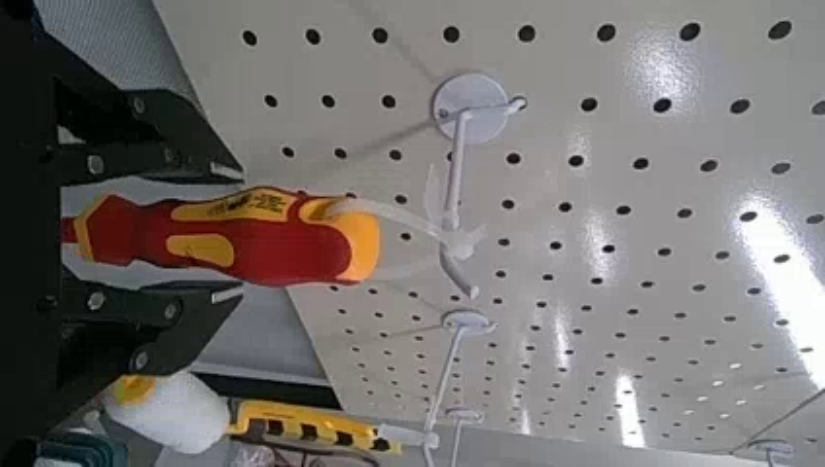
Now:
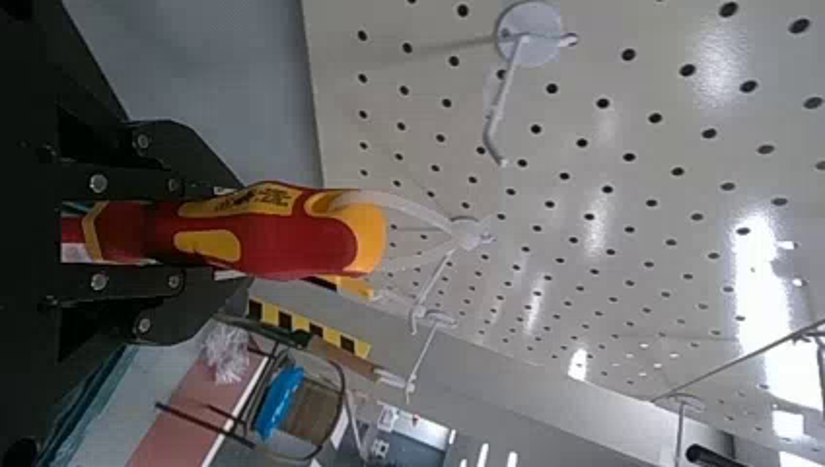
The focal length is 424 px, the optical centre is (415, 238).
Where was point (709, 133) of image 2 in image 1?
[708, 165]
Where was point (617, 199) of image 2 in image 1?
[622, 255]
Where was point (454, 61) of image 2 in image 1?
[395, 155]
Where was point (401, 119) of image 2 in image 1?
hidden
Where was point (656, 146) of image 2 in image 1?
[652, 192]
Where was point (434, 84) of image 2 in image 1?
[382, 183]
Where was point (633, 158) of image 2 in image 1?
[628, 210]
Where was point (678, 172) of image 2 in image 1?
[685, 213]
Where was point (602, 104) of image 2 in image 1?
[575, 162]
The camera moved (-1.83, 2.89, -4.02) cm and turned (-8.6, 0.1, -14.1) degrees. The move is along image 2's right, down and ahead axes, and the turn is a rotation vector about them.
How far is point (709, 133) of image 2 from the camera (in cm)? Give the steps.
In image 1: (708, 165)
Lens distortion: small
With the camera's turn undone = (708, 165) rotated by (8.6, -0.1, 14.1) degrees = (731, 175)
Shift in y = 175 - 133 = 42 px
Pixels from centre = 175 - 238 = -63 px
Depth = (focal length * move down - pixels from centre * move ahead) / shift = (424 * 2.89 - (-63) * (-4.02)) / 42 = (1225.36 - 253.26) / 42 = 972.1 / 42 = 23.1 cm
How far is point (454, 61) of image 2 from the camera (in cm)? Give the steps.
In image 1: (395, 155)
Lens distortion: small
With the camera's turn undone = (395, 155) rotated by (8.6, -0.1, 14.1) degrees = (423, 84)
Shift in x = 423 - 454 = -31 px
Pixels from centre = 423 - 415 = 8 px
Depth = (focal length * move right - pixels from centre * move ahead) / shift = (424 * (-1.83) - 8 * (-4.02)) / (-31) = (-775.92 - (-32.16)) / (-31) = -743.76 / (-31) = 24.0 cm
